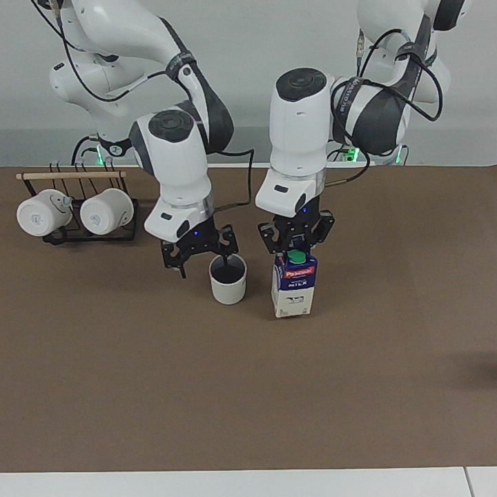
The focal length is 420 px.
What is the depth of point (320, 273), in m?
1.04
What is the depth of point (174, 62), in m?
0.75
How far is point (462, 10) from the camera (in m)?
0.80
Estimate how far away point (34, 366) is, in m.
0.89
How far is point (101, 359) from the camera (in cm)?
89.8
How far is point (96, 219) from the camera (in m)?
0.96
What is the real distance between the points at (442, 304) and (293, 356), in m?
0.38
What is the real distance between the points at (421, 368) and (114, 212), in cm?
74.9
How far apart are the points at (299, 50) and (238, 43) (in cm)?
23.3
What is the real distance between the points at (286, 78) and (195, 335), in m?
0.58
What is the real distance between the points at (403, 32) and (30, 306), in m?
0.93
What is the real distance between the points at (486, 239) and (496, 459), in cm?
54.0
